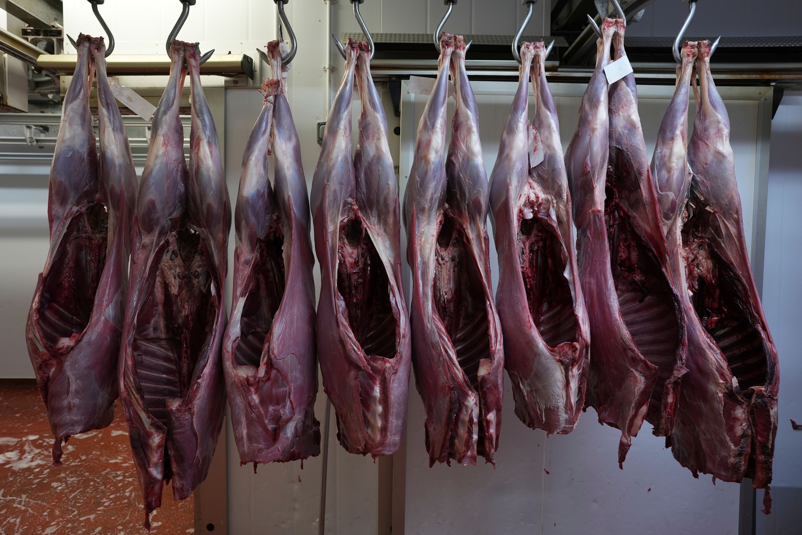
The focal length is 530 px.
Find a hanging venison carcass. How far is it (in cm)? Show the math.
Location: (175, 297)
Endpoints: (147, 526), (188, 45)
Apparent size = sqrt((188 - 147)^2 + (526 - 45)^2) = 483 px
Actual size: about 138.0 cm
Depth = focal length * actual size / apparent size = 530 * 138.0 / 483 = 151.4 cm
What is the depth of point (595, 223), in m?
1.49
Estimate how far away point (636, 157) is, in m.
1.53
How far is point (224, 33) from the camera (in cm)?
231.2
